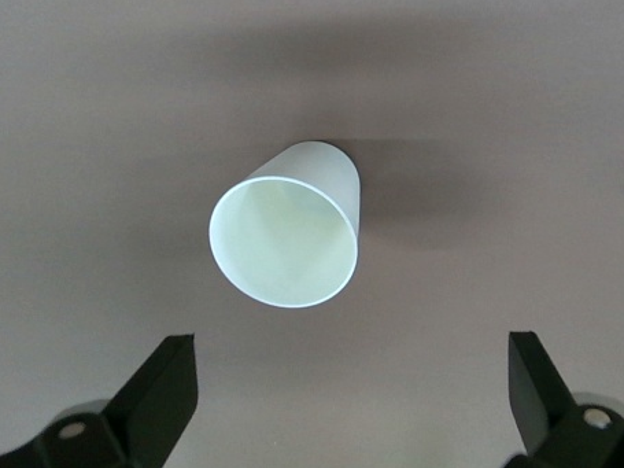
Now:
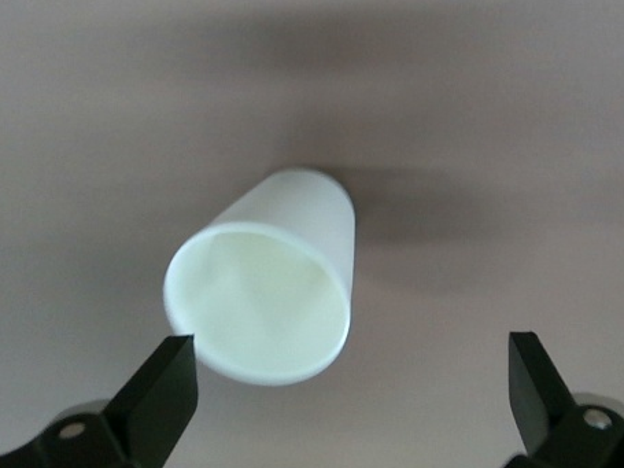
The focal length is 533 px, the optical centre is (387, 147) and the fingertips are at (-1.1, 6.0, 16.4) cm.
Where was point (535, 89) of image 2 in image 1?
[508, 74]
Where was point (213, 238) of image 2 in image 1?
[248, 187]
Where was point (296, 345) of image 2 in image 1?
[313, 281]
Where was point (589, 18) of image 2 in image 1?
[549, 13]
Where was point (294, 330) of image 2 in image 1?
[311, 270]
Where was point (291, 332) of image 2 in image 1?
[308, 272]
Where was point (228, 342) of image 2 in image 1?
[258, 278]
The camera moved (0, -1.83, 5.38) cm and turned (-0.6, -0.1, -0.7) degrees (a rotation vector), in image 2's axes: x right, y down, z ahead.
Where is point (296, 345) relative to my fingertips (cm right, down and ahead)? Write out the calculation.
Match in image 1: (313, 281)
Lens distortion: small
With the camera's turn undone = (313, 281) rotated by (0.6, 0.1, 0.7) degrees = (313, 274)
Disparity in y = 274 - 345 = -71 px
Pixels from centre = 274 - 147 = 127 px
Depth = (focal length * move down - pixels from centre * move ahead) / disparity = (533 * (-1.83) - 127 * 5.38) / (-71) = (-975.39 - 683.26) / (-71) = -1658.65 / (-71) = 23.4 cm
Right of the camera = (x - centre x) * depth / focal length = (296 - 387) * 23.4 / 533 = -4.0 cm
Down from the camera = (y - centre y) * depth / focal length = (345 - 147) * 23.4 / 533 = 8.7 cm
Offset = (right, down, depth) - fingertips = (-4.0, 8.7, 23.4) - (-1.1, 6.0, 16.4) = (-2.9, 2.7, 7.0) cm
Is that point where the fingertips would close? no
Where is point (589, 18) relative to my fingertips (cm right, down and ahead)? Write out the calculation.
Match in image 1: (549, 13)
Lens distortion: small
With the camera's turn undone = (549, 13) rotated by (0.6, 0.1, 0.7) degrees = (552, 9)
Disparity in x = 552 - 589 = -37 px
Pixels from centre = 552 - 387 = 165 px
Depth = (focal length * move right - pixels from centre * move ahead) / disparity = (533 * 0 - 165 * 5.38) / (-37) = (0 - 887.7) / (-37) = -887.7 / (-37) = 24.0 cm
Right of the camera = (x - centre x) * depth / focal length = (589 - 387) * 24.0 / 533 = 9.1 cm
Down from the camera = (y - centre y) * depth / focal length = (18 - 147) * 24.0 / 533 = -5.8 cm
Offset = (right, down, depth) - fingertips = (9.1, -5.8, 24.0) - (-1.1, 6.0, 16.4) = (10.2, -11.8, 7.6) cm
Is that point where the fingertips would close? no
